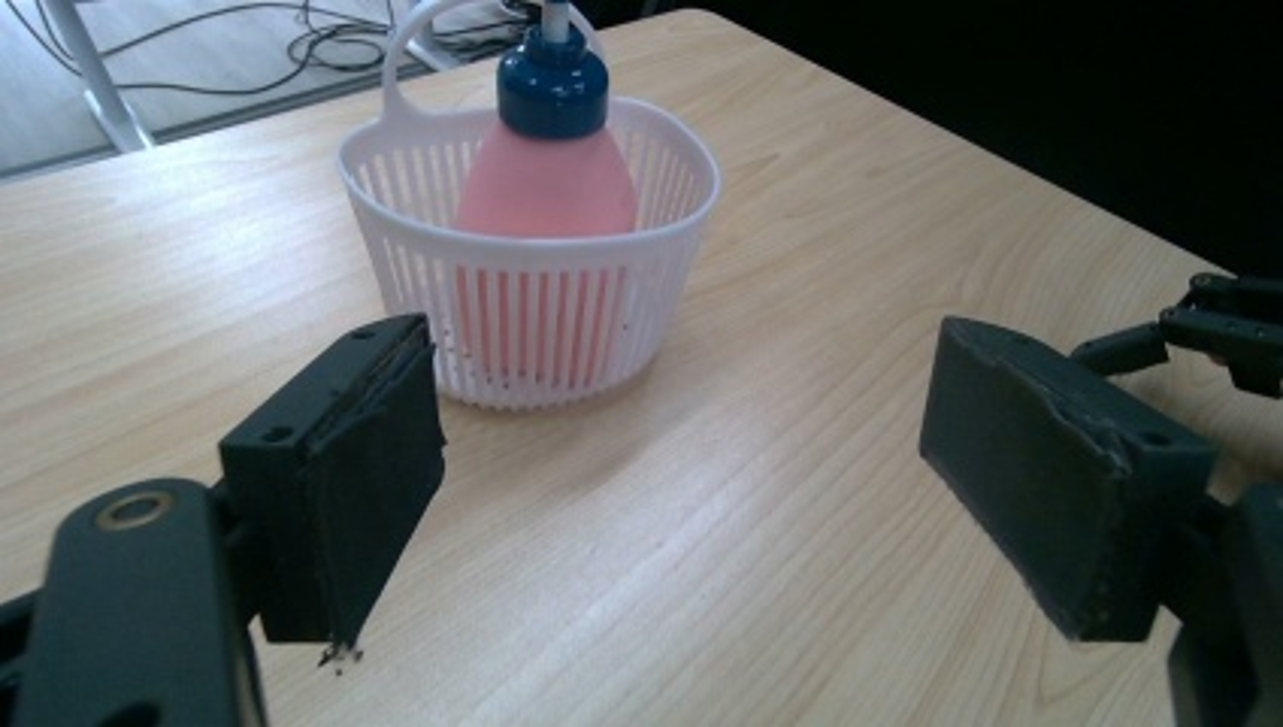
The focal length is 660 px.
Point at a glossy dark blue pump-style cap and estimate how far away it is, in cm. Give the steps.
Position in the image: (555, 80)
Endpoints: (500, 69), (603, 69)
Span in the image = 603 - 500 = 103 px
Physical span: about 3.3 cm
Distance = focal length * physical span / span in the image = 660 * 3.3 / 103 = 21.1 cm
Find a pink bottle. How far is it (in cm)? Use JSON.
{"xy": [549, 189], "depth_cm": 22.3}
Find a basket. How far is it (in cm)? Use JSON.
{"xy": [549, 310], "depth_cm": 23.4}
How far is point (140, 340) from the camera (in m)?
0.286
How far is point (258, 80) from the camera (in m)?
1.626
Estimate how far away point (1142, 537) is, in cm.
6.9
